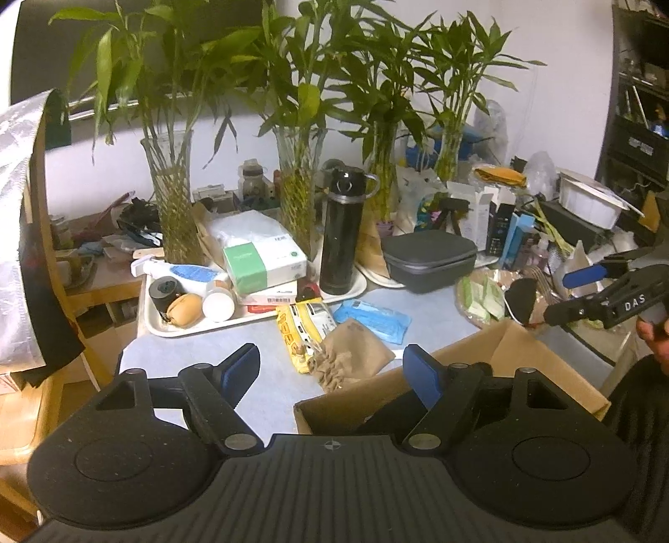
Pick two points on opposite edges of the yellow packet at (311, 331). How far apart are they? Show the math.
Actual size ≈ 8.6 cm
Edge pixels: (284, 342), (336, 323)
Apparent size = √((336 − 284)² + (342 − 323)²) = 55 px
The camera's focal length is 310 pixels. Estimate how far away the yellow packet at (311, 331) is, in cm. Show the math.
Distance = focal length × actual size ÷ apparent size = 310 × 8.6 ÷ 55 = 48.5 cm
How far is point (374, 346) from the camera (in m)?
0.462
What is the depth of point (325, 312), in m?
0.504
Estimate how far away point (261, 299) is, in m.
0.535
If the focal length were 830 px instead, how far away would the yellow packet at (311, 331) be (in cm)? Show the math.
Distance = focal length × actual size ÷ apparent size = 830 × 8.6 ÷ 55 = 129.8 cm
